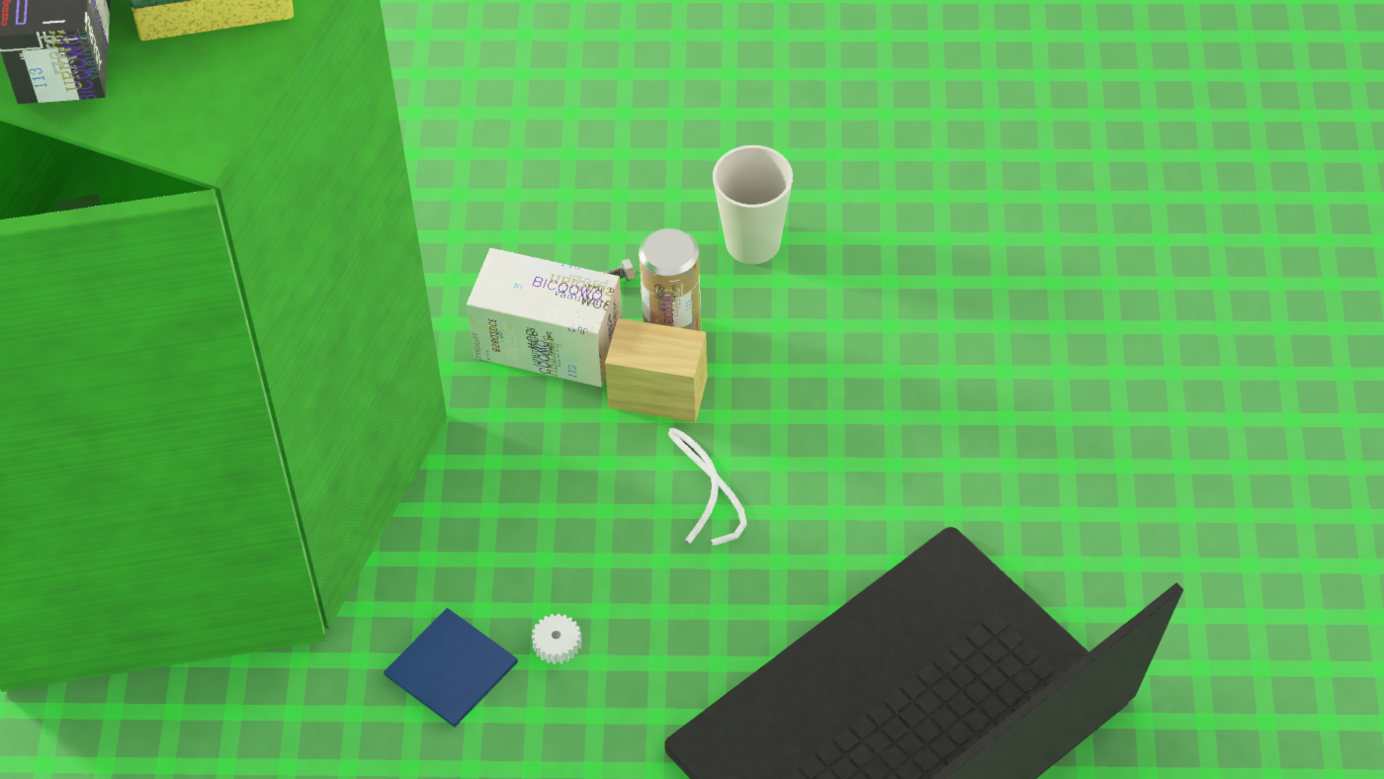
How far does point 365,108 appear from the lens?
2.180 m

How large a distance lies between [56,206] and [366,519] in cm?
37.5

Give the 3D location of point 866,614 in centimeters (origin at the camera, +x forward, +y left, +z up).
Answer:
(245.2, -14.9, -19.2)

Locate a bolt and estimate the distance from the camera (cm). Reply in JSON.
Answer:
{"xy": [624, 270], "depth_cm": 266.8}

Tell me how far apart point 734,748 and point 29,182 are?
73.8 cm

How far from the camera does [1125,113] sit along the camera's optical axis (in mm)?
2783

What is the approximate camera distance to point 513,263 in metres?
2.588

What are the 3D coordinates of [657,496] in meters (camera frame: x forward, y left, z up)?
(2.540, 0.030, -0.095)

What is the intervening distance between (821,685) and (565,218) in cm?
56.3

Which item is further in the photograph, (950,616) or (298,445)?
(950,616)

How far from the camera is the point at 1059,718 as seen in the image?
88.91 inches

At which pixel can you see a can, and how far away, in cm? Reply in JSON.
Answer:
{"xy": [670, 279], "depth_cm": 252.2}

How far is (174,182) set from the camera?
7.764ft

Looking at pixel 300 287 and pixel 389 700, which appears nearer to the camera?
pixel 300 287

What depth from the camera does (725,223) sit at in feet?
8.693

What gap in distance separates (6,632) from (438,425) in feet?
1.420

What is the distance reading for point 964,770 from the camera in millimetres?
2160

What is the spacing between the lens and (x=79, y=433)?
2.157 metres

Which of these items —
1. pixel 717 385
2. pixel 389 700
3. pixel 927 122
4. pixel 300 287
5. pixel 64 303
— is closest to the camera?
pixel 64 303
